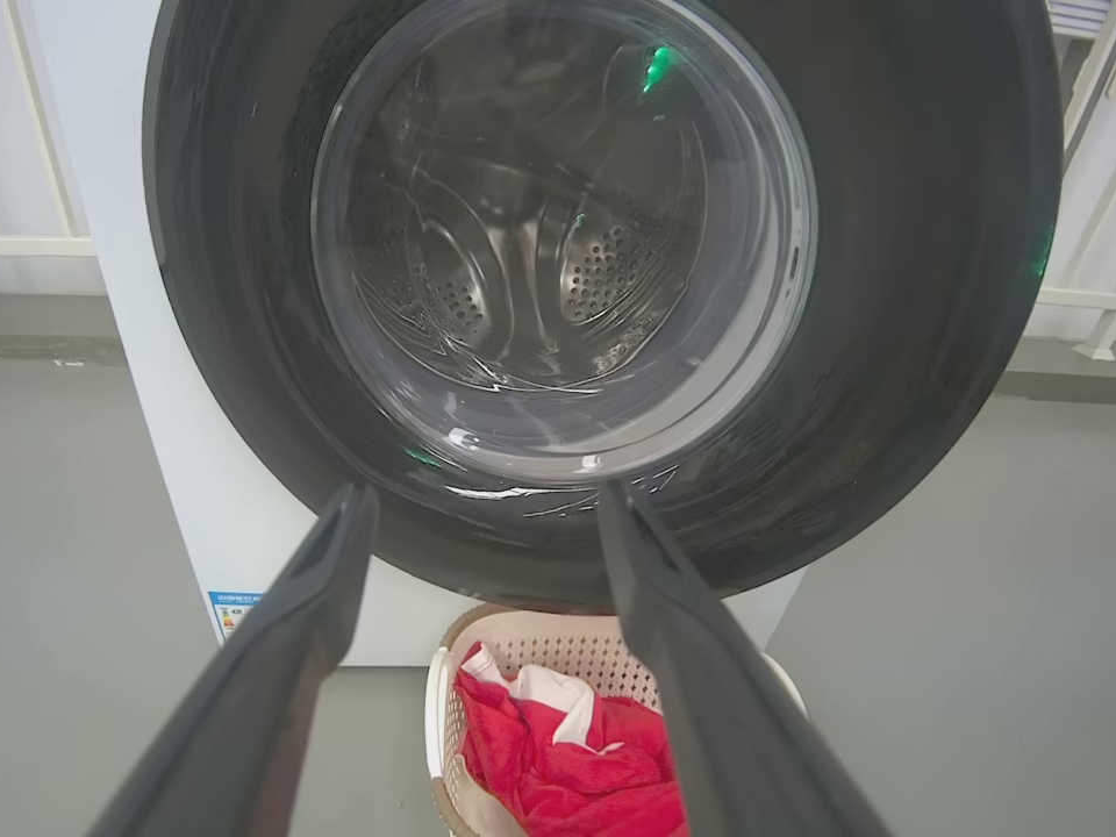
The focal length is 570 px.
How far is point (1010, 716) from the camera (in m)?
0.665
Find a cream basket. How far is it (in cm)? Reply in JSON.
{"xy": [571, 643], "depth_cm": 60.4}
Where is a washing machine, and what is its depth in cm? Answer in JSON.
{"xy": [539, 248], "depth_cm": 43.8}
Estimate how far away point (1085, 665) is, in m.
0.734
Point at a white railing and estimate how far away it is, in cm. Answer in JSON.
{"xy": [38, 245], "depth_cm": 126.5}
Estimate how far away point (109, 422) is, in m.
1.129
